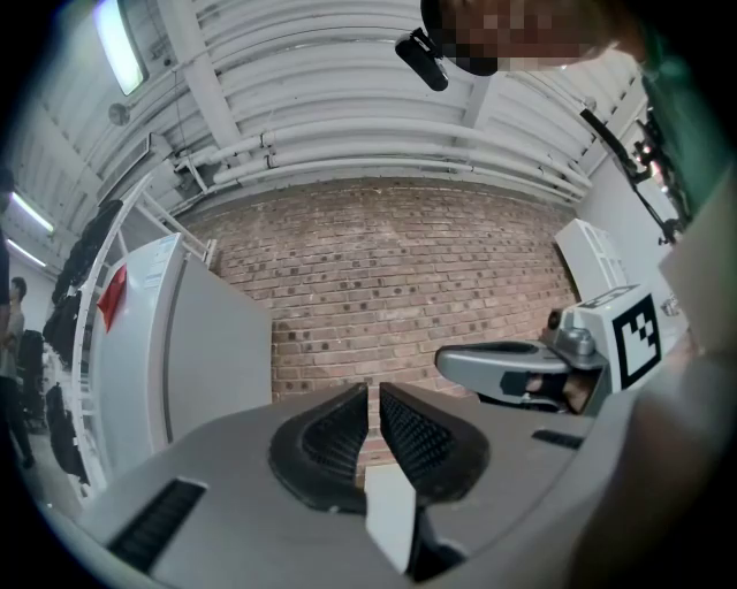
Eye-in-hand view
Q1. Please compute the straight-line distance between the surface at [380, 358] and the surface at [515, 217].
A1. 154.8 centimeters

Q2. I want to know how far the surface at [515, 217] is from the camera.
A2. 113.8 centimeters

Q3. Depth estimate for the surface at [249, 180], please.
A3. 101.1 centimeters

